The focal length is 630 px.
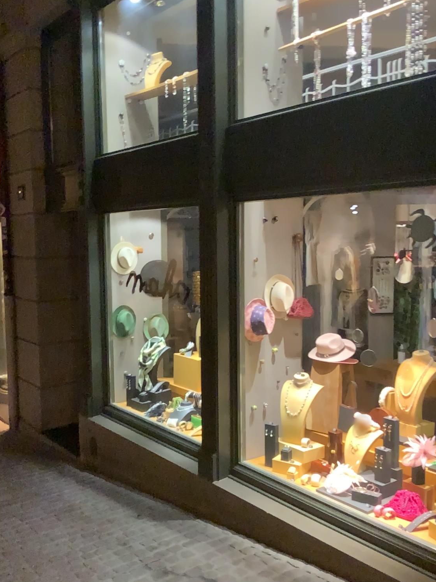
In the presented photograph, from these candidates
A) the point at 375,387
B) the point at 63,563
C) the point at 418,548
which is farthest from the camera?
the point at 375,387

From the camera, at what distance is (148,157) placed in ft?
16.0

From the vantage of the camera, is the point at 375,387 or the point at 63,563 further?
the point at 375,387

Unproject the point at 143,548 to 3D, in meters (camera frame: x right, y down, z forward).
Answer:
(-0.46, 1.57, 3.81)

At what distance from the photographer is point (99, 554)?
376 centimetres

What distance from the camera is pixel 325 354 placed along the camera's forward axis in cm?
451

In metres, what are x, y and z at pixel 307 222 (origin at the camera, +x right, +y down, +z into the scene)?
(0.66, -0.50, 4.62)

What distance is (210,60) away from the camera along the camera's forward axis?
13.4ft

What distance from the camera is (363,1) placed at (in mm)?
3706

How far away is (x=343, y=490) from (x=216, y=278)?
1.56 m

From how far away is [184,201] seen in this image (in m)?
4.76

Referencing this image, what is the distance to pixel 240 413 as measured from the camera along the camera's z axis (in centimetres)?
443

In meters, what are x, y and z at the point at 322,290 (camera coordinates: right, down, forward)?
(0.78, -0.01, 4.72)

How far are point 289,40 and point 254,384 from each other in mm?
2375

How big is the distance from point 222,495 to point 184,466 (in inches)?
20.8

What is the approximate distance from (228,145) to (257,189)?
0.40 meters

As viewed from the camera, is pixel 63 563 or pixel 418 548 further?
pixel 63 563

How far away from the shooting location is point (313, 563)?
3.44 metres

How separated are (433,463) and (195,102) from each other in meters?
2.76

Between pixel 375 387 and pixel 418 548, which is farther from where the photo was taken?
pixel 375 387

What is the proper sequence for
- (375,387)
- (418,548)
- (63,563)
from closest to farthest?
1. (418,548)
2. (63,563)
3. (375,387)

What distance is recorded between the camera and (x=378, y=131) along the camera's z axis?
3.20m

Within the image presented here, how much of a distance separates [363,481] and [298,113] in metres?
2.22
